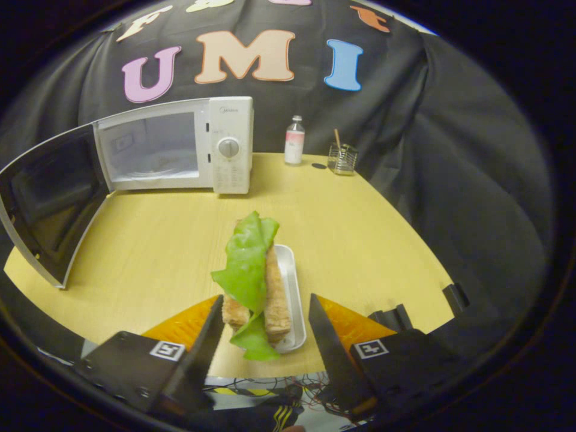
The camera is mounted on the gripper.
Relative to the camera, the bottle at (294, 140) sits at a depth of 59.1 cm.
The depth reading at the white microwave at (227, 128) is 32.8 cm.
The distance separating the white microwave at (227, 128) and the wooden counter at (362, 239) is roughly 36.9 cm.
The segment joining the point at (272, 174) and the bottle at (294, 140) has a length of 15.8 cm.
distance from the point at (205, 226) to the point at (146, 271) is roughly 15.1 cm
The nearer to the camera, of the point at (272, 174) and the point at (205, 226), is the point at (205, 226).
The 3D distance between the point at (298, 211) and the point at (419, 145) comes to 76.5 cm.
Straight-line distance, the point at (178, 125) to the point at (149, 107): 9.2 cm.
